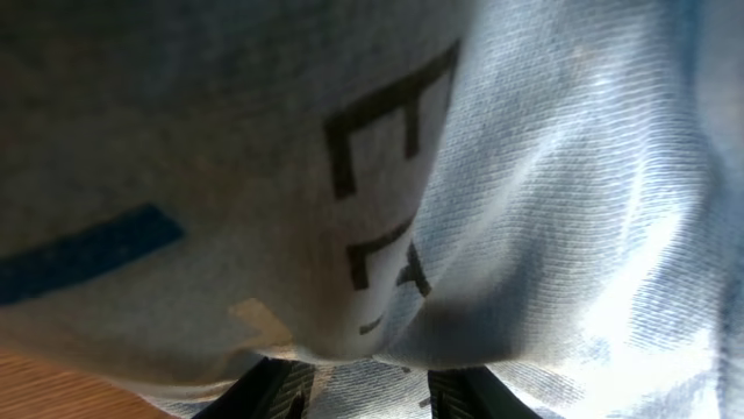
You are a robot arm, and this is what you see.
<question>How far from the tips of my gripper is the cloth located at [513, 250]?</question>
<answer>4.2 cm.</answer>
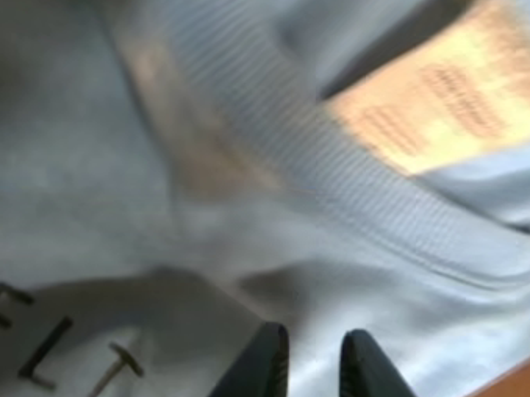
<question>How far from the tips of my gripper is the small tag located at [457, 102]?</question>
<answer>7.5 cm.</answer>
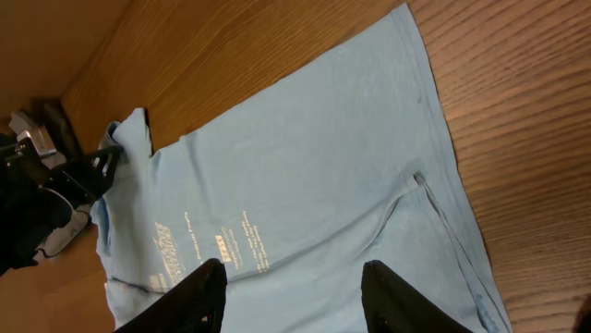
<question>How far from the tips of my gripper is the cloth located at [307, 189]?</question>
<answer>25.6 cm.</answer>
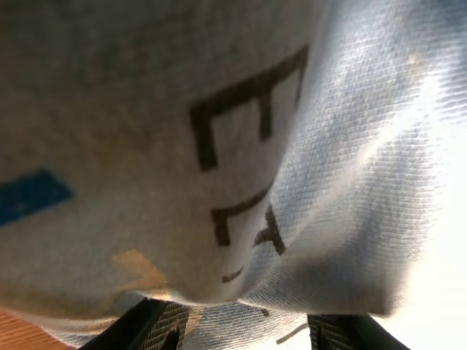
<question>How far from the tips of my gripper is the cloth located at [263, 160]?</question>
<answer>4.6 cm.</answer>
